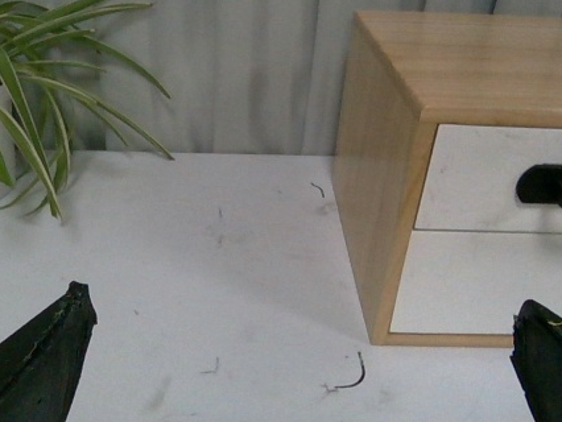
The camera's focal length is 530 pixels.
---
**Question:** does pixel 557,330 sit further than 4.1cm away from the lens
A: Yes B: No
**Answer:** A

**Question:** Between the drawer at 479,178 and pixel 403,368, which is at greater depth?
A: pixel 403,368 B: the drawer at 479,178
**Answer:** A

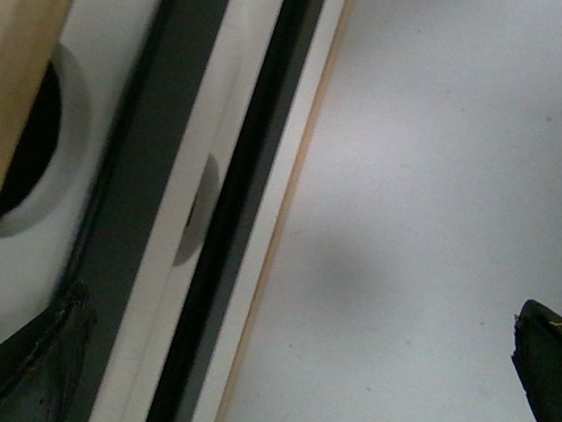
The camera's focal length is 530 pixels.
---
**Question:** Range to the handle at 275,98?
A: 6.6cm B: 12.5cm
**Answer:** B

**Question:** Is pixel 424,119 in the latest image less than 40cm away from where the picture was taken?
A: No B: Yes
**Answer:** B

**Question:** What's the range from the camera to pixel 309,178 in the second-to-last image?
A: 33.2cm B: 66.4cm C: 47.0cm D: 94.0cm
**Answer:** B

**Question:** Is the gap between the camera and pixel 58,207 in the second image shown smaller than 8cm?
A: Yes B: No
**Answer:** B

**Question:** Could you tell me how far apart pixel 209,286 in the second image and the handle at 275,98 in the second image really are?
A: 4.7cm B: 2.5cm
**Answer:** A

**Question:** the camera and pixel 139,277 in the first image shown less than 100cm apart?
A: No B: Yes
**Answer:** B

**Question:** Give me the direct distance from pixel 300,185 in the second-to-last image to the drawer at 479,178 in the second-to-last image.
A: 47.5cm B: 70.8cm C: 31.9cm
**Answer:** C

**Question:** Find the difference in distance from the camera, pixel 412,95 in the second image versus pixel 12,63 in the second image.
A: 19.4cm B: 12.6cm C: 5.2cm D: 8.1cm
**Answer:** A

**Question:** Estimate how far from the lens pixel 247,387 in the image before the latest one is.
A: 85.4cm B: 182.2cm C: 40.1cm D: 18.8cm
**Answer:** C

